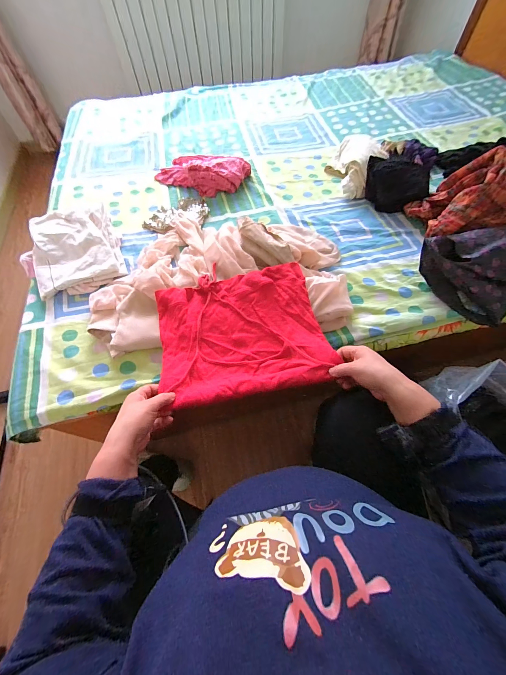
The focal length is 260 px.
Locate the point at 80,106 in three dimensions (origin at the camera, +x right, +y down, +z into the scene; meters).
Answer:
(-0.758, -1.013, 1.157)

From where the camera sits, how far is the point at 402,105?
115.2cm

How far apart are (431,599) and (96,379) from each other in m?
0.60

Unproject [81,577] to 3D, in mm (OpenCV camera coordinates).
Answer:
(-187, 262, 287)

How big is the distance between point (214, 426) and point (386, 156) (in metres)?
1.05

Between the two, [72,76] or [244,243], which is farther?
[72,76]

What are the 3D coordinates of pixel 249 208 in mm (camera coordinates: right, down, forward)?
(-10, -406, 828)

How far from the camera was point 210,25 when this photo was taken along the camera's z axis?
148.1 cm

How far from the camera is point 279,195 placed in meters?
0.85

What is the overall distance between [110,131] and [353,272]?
1.18 meters

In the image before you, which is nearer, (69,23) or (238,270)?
(238,270)

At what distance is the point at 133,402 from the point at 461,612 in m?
0.43

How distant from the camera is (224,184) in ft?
2.76

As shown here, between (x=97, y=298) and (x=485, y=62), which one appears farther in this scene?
(x=485, y=62)

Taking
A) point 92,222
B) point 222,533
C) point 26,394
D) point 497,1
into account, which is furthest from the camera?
point 497,1

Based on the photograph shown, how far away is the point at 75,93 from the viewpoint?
157.9 cm

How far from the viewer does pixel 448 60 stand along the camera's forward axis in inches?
52.48

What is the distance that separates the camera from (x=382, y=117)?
110.0 cm

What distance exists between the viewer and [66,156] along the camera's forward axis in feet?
3.28

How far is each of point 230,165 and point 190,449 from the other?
0.93 meters

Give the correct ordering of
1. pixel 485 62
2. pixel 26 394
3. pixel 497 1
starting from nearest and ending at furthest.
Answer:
pixel 26 394, pixel 497 1, pixel 485 62

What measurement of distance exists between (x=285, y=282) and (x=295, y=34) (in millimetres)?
1960

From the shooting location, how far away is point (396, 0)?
1.49m
